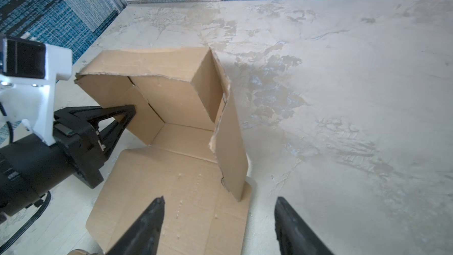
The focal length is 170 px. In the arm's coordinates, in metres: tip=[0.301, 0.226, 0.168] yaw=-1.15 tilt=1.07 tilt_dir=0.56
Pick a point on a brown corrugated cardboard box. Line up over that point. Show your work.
Brown corrugated cardboard box: at (178, 172)
Where the gripper would land: (247, 223)
Offset right in the image ≈ -0.103 m
Offset up in the image ≈ 0.067 m
Image right, in the arm's axes = (cos(yaw), sin(yaw)) = (cos(-1.15), sin(-1.15)) = (0.408, -0.913)
Image up, in the arm's axes = (-sin(yaw), cos(yaw)) = (0.913, 0.408)
Move = offset right × image right + offset up × image up = -0.103 × (0.408, -0.913) + 0.067 × (0.913, 0.408) = (0.019, 0.121) m
New position = tip + move = (0.301, 0.226) + (0.019, 0.121) = (0.320, 0.347) m
Distance to move = √(0.019² + 0.121²) = 0.122 m
Lined up to begin with (within 0.02 m)? 0.122 ≥ 0.02, so no
